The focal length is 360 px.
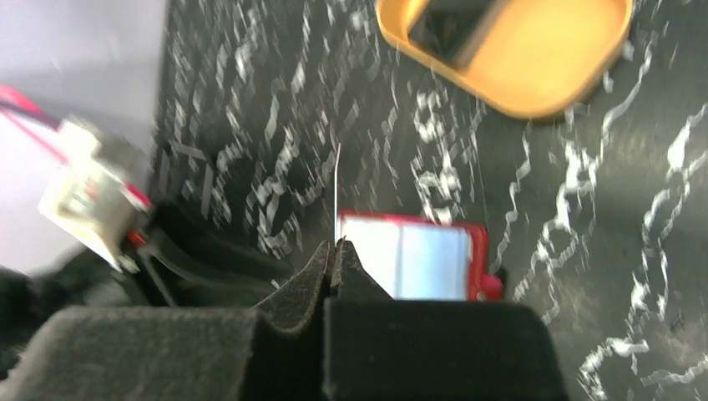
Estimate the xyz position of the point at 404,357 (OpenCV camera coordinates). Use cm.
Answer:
(0.4, 1.3, 3.0)

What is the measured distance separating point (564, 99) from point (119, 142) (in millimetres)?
295

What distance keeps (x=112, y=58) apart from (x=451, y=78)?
633 mm

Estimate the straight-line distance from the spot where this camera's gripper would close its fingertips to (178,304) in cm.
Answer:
16.0

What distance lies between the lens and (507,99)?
0.29 meters

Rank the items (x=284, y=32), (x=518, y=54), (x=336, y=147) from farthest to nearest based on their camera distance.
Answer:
(x=284, y=32) > (x=336, y=147) > (x=518, y=54)

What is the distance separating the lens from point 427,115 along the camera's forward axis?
13.40 inches

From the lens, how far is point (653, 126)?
0.24 m

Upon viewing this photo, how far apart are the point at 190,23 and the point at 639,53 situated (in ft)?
2.02

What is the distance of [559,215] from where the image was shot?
0.28 meters

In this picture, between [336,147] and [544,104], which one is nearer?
[544,104]

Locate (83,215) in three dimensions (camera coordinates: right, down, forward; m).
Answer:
(-0.161, 0.006, 0.214)

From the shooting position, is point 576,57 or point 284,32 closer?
point 576,57

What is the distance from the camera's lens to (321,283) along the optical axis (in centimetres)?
9.4

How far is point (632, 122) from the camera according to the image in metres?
0.25

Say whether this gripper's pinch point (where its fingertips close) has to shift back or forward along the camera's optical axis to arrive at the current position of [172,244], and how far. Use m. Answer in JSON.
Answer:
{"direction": "forward", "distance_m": 0.090}

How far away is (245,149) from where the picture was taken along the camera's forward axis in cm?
51.2

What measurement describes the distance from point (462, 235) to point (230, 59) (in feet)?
1.40

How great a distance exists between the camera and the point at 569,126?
0.27 meters

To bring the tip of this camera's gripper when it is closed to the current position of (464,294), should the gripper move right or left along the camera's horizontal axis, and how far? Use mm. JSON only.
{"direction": "right", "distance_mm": 103}

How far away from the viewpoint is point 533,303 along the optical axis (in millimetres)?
288

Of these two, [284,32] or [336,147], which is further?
[284,32]

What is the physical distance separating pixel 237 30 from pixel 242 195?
0.24 meters

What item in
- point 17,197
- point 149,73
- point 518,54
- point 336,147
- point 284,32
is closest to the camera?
point 518,54

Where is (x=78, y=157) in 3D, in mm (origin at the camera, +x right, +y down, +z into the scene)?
(-159, -27, 205)

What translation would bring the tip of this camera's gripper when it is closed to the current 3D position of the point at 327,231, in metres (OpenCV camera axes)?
(-0.023, 0.014, 0.273)

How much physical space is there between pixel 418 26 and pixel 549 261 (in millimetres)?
222
